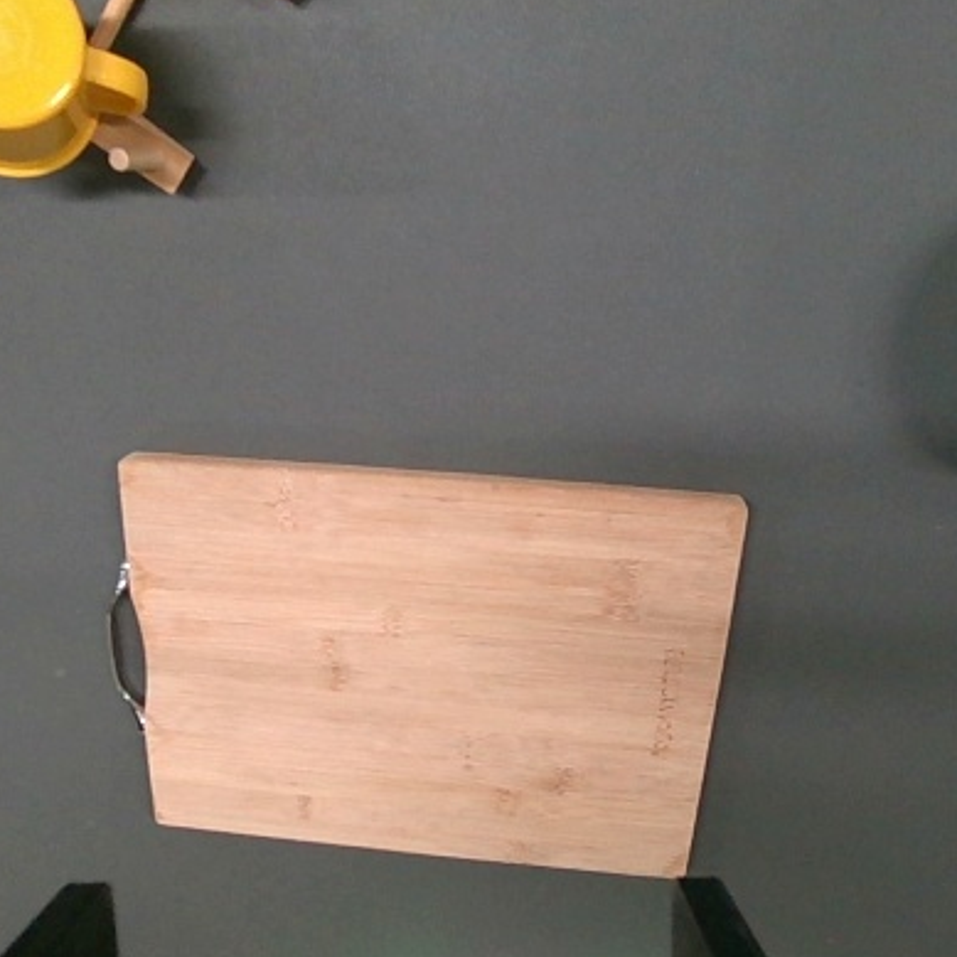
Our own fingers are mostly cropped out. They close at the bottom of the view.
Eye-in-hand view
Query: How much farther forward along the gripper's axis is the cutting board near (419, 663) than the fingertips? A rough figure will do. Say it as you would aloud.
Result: thirty-seven centimetres
